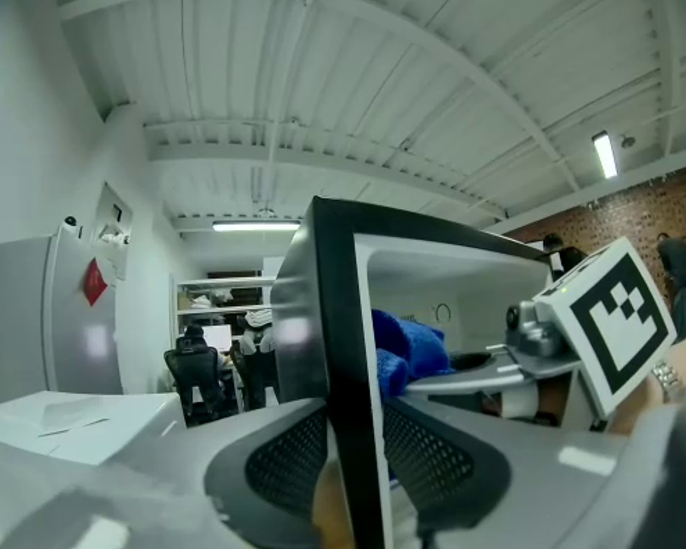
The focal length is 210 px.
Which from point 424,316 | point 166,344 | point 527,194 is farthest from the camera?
point 527,194

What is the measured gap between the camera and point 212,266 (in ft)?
12.15

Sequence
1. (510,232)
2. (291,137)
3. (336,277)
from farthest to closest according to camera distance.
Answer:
(510,232) > (291,137) > (336,277)

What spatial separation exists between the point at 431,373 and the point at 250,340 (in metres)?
1.56

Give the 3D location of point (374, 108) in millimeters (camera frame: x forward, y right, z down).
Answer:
(1618, 269, -1493)

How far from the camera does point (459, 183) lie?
2762 millimetres

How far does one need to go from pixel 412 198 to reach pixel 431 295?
10.415 feet

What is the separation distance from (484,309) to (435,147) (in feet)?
7.91

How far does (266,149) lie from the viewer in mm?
1962

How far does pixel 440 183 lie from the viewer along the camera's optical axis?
2789 mm

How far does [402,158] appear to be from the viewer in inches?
90.56

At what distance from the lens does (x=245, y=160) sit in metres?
1.90

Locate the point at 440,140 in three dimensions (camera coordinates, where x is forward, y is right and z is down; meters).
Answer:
(1.973, 1.037, -1.486)

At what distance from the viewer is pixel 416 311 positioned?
1.259ft

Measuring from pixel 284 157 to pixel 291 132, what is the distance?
0.27 meters

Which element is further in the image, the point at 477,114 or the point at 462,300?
the point at 477,114

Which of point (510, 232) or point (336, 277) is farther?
point (510, 232)

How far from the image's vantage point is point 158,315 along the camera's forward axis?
7.161 feet

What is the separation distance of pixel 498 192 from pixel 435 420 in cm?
399.5

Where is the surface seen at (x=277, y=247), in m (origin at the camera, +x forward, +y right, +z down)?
(3.795, -1.203, -0.509)

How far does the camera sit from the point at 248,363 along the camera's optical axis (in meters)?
1.41

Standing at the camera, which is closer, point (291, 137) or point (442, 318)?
point (442, 318)

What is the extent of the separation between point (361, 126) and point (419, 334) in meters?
2.26
